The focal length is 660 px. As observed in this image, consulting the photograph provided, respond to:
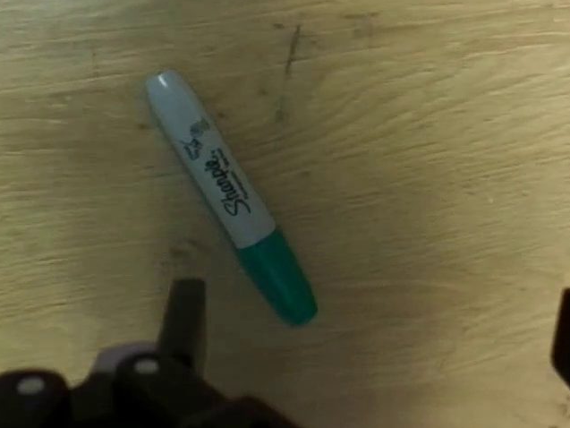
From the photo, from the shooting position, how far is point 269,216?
1.032 ft

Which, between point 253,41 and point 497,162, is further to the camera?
point 497,162

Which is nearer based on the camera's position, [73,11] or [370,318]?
[73,11]

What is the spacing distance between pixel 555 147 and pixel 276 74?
0.493ft

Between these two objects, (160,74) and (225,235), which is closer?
(160,74)

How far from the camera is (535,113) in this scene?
0.337m

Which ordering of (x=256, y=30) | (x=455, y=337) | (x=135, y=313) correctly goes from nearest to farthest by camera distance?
(x=256, y=30) → (x=135, y=313) → (x=455, y=337)

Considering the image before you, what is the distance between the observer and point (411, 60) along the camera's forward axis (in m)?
0.314

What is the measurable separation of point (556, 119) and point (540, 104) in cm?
1.3

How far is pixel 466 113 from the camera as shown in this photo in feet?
1.076

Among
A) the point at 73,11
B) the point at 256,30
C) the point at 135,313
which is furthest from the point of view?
the point at 135,313

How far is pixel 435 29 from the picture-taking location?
31.2 cm

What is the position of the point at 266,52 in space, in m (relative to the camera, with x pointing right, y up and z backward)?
(-0.009, 0.072, -0.296)

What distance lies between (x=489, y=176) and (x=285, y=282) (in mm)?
117

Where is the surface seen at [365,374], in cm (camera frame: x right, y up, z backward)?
(4.4, -8.8, -35.7)

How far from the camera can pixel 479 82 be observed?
325mm

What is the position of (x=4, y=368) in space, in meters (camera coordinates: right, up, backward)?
(-0.136, -0.075, -0.307)

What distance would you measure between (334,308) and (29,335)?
15.3cm

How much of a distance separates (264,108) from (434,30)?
0.086 m

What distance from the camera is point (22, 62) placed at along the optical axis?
0.893 feet

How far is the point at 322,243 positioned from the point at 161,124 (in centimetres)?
9.9

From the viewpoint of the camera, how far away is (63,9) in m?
0.270

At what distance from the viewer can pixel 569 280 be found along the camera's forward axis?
37.1cm
